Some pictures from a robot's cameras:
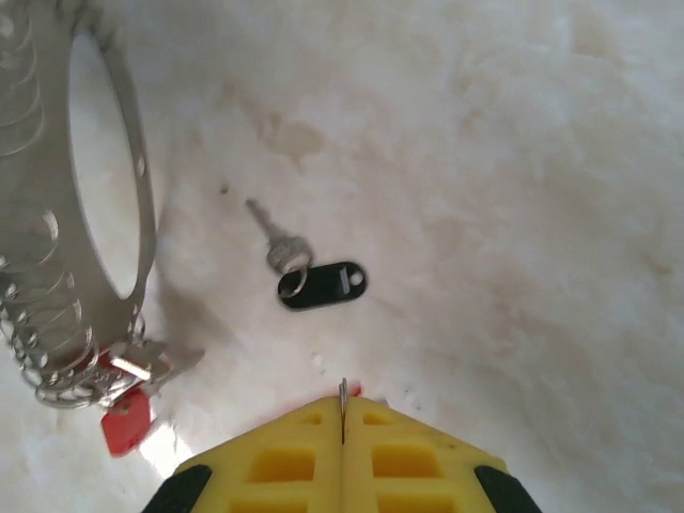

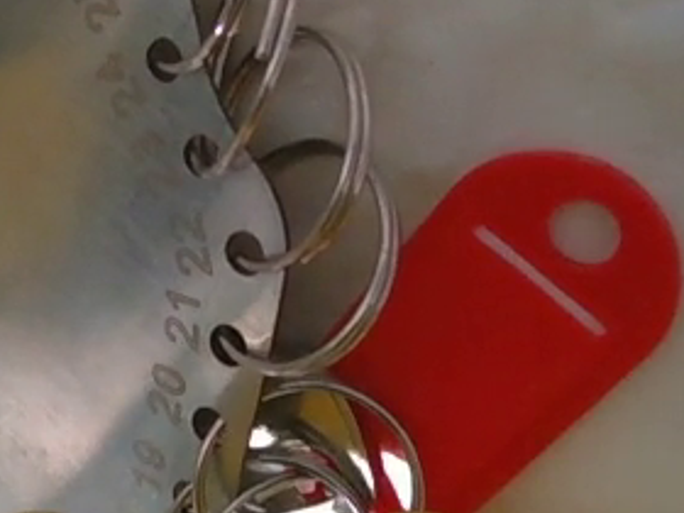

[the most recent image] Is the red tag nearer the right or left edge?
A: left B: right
B: right
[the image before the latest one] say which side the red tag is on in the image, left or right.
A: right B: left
B: left
